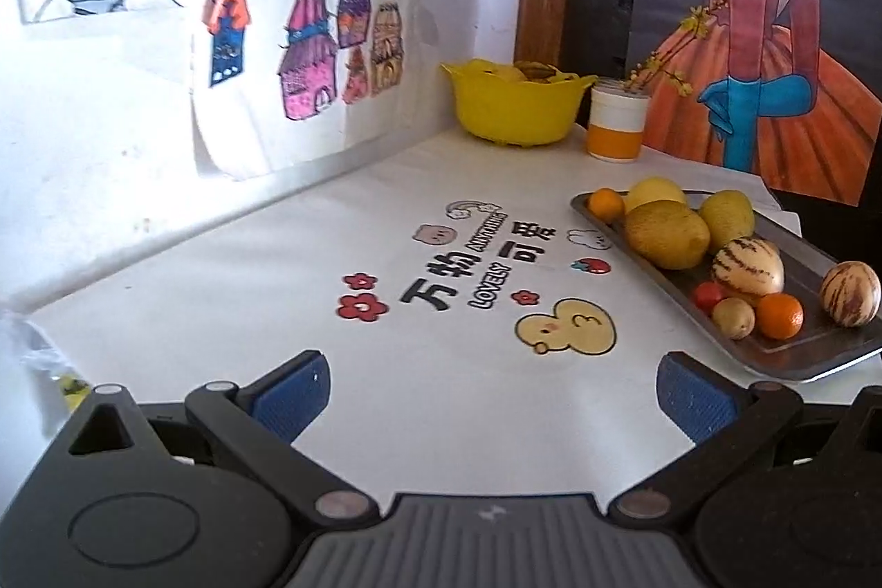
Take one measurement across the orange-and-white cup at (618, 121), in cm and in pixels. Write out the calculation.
Actual size ≈ 7.5 cm
Opposite edges: (590, 117), (644, 126)
Size in pixels = sqrt((644 - 590)^2 + (126 - 117)^2) = 55 px
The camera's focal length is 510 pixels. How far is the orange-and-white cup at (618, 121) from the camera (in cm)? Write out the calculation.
Depth = focal length * actual size / size in pixels = 510 * 7.5 / 55 = 69.5 cm
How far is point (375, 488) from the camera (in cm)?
17.9
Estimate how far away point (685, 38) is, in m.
0.916
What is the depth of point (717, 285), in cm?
32.5
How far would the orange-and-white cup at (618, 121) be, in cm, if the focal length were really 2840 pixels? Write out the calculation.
Depth = focal length * actual size / size in pixels = 2840 * 7.5 / 55 = 387.3 cm
